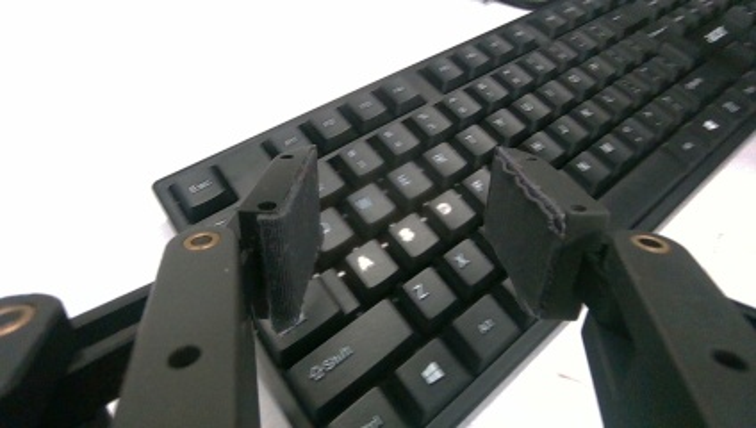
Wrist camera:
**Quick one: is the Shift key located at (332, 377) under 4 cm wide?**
Yep.

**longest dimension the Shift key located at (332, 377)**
It's 38 mm long.

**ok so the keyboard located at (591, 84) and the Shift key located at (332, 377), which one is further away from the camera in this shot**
The keyboard, it's more distant.

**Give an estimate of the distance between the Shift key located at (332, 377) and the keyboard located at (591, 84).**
About 183 mm.

